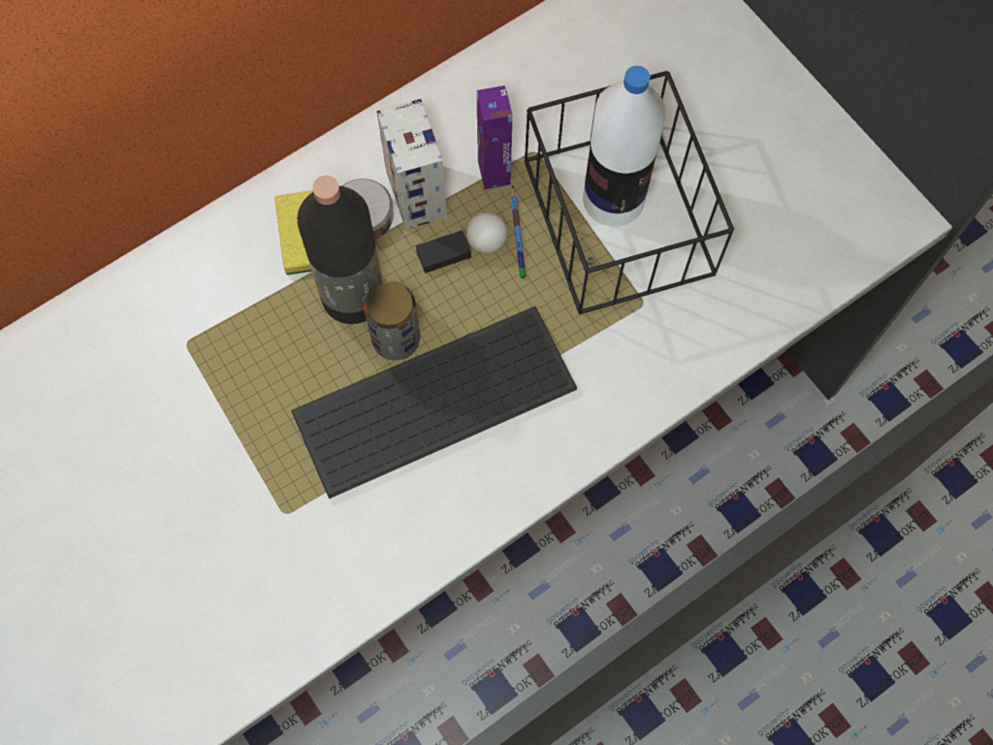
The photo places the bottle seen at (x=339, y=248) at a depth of 5.0 feet.
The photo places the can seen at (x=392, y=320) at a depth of 5.3 feet.
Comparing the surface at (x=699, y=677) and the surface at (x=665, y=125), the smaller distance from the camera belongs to the surface at (x=665, y=125).
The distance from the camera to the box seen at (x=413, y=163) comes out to 5.4 feet.
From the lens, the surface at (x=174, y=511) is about 5.5 feet away.
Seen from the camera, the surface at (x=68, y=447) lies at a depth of 5.5 feet.
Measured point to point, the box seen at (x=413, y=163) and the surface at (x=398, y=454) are 1.2 feet apart.
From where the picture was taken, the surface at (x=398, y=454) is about 5.5 feet away.
